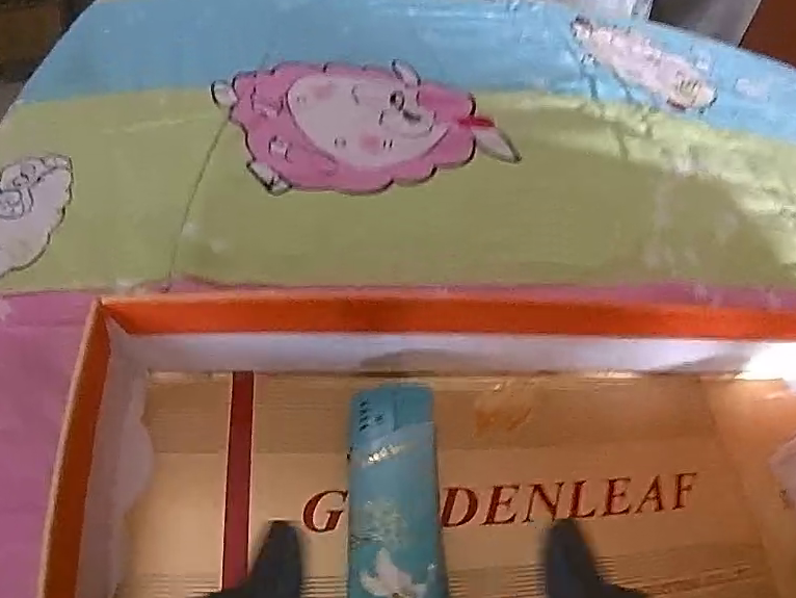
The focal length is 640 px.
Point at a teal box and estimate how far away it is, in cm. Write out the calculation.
Pixel: (396, 566)
Edges: (348, 539), (440, 539)
Size in pixels = 440 - 348 = 92 px
True size ≈ 2.1 cm
Distance from the camera = focal length * true size / size in pixels = 640 * 2.1 / 92 = 14.6 cm
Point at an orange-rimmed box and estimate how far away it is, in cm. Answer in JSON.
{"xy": [644, 421], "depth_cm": 18.9}
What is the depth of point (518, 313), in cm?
17.1
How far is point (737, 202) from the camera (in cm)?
27.3
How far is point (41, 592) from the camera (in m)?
0.11
